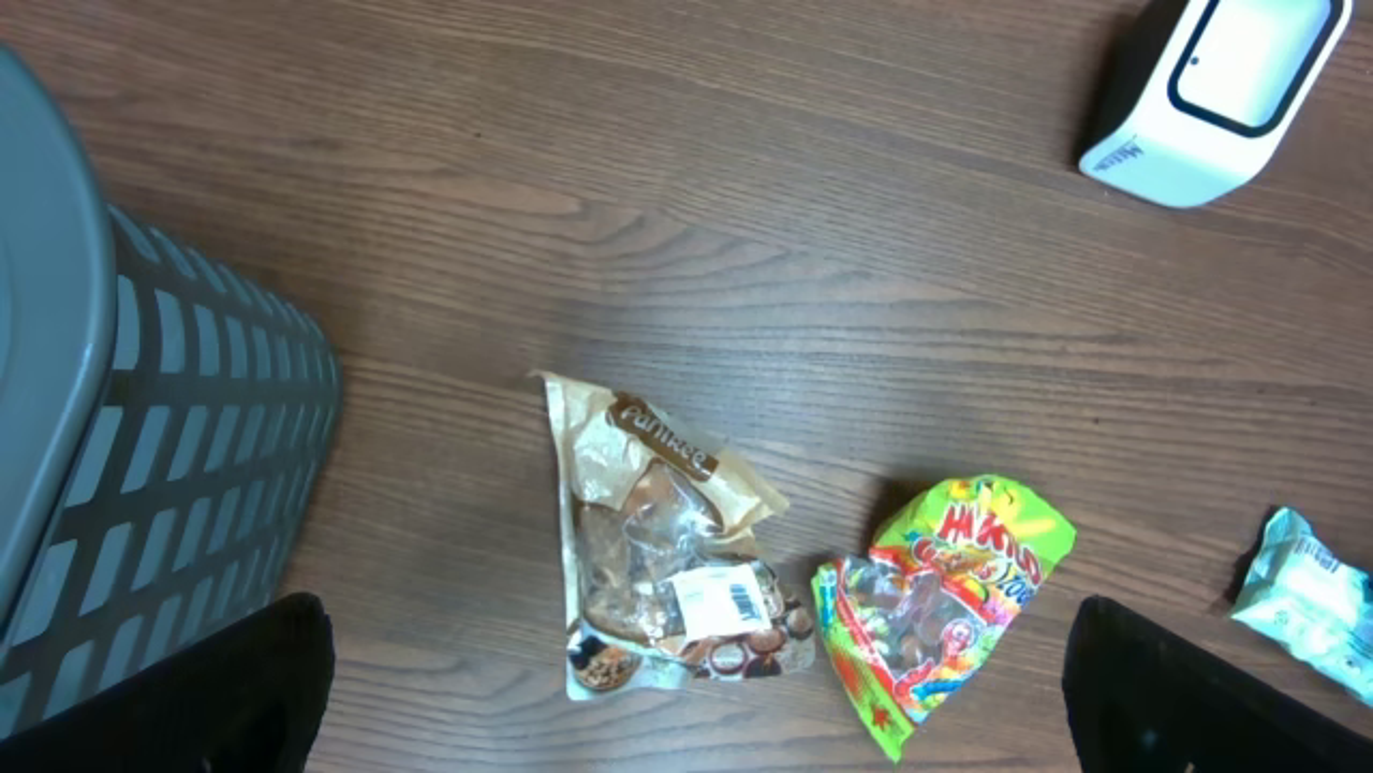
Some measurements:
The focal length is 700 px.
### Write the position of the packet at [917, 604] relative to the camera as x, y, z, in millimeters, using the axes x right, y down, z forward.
[131, 124, 401]

